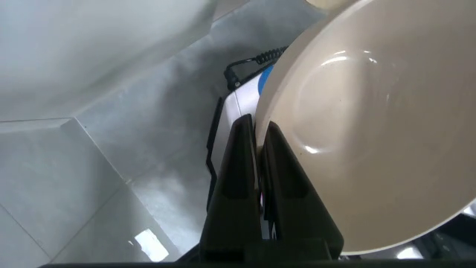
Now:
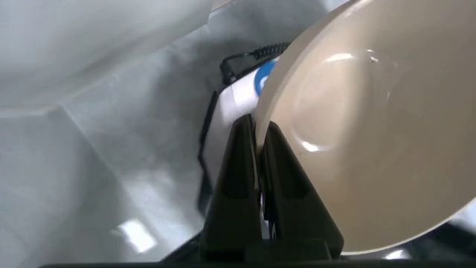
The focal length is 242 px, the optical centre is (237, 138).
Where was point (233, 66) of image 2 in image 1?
[237, 72]
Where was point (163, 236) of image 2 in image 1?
[175, 243]
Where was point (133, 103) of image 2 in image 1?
[142, 113]
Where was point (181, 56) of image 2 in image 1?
[187, 66]
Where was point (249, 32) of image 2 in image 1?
[251, 39]
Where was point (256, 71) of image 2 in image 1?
[260, 75]
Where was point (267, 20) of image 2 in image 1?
[268, 26]
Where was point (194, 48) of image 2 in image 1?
[198, 57]
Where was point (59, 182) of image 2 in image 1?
[75, 191]
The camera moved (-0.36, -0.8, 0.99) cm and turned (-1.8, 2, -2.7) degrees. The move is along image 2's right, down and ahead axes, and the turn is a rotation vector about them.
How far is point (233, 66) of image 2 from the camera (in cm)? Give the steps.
Match in image 1: (237, 72)
Lens distortion: small
Corrected for the turn = (237, 72) rotated by (1.8, -2, 2.7) degrees = (232, 64)
Disparity in y = 64 - 66 = -2 px, too small to triangulate
Estimated depth ≈ 52.9 cm
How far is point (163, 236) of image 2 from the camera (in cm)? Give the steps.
Match in image 1: (175, 243)
Lens distortion: small
Corrected for the turn = (175, 243) rotated by (1.8, -2, 2.7) degrees = (162, 232)
Disparity in y = 232 - 236 = -4 px, too small to triangulate
Estimated depth ≈ 74.1 cm
